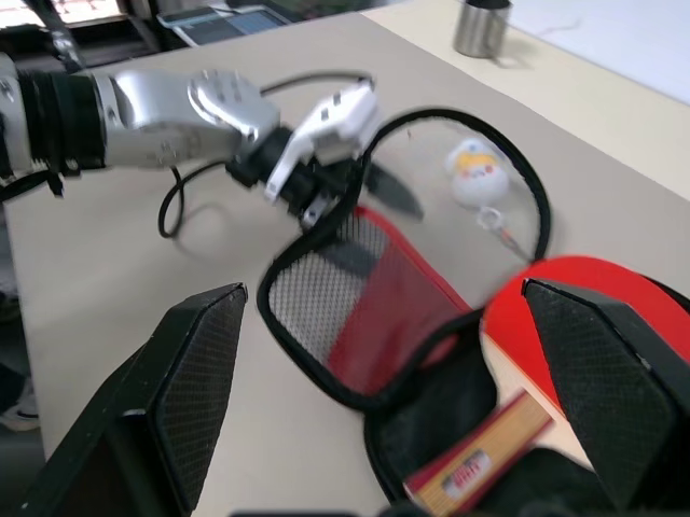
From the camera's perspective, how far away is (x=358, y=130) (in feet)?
0.918

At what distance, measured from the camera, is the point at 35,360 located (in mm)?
292

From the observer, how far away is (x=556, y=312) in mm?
91

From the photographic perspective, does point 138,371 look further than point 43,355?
No

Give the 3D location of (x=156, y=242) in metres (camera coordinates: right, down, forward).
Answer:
(-0.146, -0.013, 0.339)

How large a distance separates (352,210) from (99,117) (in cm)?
17.5

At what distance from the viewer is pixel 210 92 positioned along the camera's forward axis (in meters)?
0.282

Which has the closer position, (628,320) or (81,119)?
(628,320)

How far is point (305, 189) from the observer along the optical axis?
0.299 meters

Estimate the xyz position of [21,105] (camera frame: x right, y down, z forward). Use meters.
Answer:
(-0.175, -0.085, 0.230)

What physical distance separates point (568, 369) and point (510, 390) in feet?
0.677

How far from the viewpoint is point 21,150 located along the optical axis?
0.781ft

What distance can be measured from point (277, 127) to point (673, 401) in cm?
28.5

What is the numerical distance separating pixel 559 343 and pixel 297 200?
0.236m

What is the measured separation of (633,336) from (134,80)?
0.938ft

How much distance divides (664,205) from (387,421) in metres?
0.366

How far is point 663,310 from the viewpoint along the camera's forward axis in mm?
286

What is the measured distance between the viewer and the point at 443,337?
297 mm

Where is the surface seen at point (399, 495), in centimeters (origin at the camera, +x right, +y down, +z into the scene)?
(3.3, 13.2, 23.4)

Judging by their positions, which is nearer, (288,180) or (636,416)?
(636,416)

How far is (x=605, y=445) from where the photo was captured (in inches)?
2.93
